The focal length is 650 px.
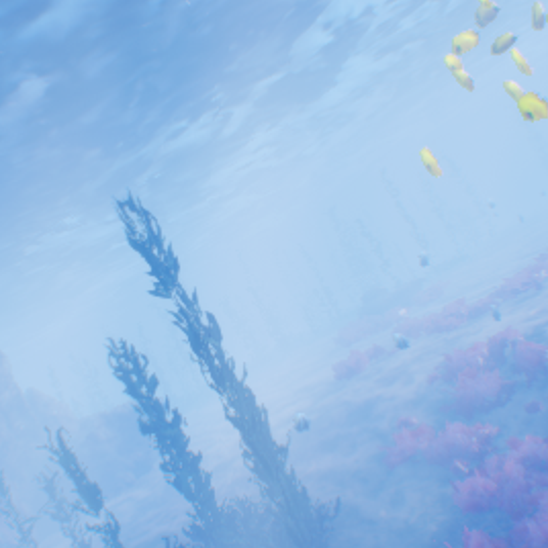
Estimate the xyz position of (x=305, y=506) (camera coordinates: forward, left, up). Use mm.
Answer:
(14224, -617, -5029)

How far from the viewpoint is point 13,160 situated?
2244 centimetres

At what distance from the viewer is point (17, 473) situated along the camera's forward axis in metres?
26.8

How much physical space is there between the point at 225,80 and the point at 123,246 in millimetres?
24248

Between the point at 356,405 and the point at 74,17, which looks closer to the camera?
the point at 74,17

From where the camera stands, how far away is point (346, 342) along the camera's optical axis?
110 ft

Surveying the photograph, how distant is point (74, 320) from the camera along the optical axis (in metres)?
74.8

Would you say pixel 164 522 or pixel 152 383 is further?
pixel 164 522

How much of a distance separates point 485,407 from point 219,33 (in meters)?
14.4

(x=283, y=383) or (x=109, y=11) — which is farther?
(x=283, y=383)

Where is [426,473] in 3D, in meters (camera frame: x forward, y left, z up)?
(15.78, -3.51, -4.71)

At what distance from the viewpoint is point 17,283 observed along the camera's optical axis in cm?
4090

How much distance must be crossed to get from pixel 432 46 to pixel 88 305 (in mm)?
44931

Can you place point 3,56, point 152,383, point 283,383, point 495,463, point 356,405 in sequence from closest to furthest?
point 495,463 → point 152,383 → point 3,56 → point 356,405 → point 283,383

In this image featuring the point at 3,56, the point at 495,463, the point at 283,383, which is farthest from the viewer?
the point at 283,383

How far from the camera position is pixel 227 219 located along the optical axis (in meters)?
63.5

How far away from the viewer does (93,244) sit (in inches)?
1653

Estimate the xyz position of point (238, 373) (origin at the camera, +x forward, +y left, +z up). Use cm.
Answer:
(5132, 305, -782)

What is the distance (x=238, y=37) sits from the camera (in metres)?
23.2

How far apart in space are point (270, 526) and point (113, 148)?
1724cm

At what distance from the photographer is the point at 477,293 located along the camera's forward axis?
96.8ft

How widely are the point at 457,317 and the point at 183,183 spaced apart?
2019 centimetres

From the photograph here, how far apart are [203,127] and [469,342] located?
16493 mm
